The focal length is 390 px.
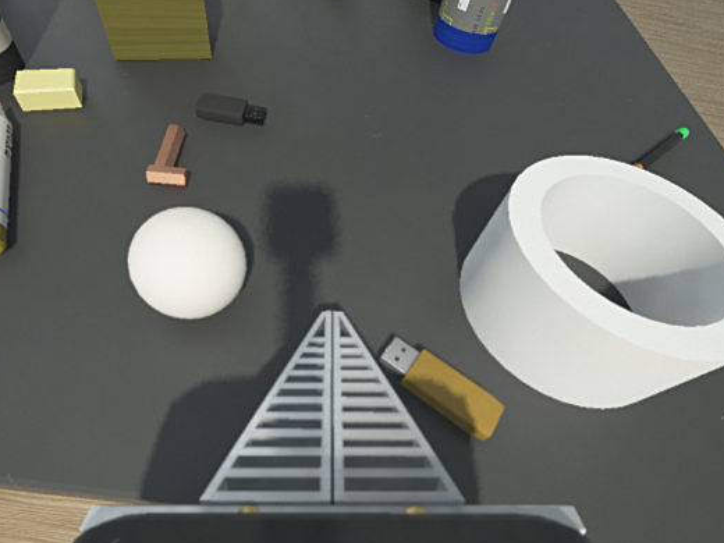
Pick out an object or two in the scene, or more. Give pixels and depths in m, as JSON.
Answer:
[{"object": "USB stick", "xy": [444, 389], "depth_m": 0.151}, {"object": "hex key", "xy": [167, 162], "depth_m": 0.199}, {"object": "ball", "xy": [187, 262], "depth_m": 0.128}, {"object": "plug", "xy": [229, 110], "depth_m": 0.233}, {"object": "block", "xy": [48, 89], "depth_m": 0.210}]

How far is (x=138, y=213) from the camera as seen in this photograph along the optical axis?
18.5 cm

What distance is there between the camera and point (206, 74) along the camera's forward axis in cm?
26.6

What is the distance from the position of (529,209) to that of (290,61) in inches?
8.59

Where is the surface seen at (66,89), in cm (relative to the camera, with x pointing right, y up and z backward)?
(-16.6, 10.0, -21.3)

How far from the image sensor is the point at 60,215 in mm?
176

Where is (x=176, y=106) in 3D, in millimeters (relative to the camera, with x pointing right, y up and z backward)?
(-116, 99, -240)

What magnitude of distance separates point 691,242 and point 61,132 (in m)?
0.313

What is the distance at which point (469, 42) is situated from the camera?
342 mm

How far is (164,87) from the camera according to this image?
9.83 inches

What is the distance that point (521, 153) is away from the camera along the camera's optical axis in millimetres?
273

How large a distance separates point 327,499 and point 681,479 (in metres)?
0.153

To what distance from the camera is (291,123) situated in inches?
9.83

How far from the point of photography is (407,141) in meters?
0.259
